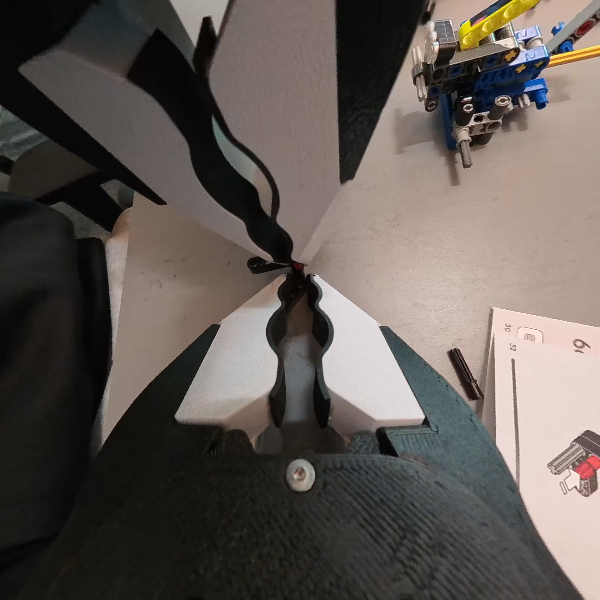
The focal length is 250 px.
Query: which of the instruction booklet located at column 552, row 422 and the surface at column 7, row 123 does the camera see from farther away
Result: the surface at column 7, row 123
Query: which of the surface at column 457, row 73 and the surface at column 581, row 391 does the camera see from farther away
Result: the surface at column 457, row 73
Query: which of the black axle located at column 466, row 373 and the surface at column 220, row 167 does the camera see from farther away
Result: the black axle located at column 466, row 373
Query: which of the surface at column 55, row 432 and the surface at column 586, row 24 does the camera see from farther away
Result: the surface at column 55, row 432
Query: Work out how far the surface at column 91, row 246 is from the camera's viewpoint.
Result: 247 millimetres
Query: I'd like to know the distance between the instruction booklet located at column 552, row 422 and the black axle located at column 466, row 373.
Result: 33 millimetres
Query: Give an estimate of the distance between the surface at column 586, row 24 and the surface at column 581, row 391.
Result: 184 millimetres
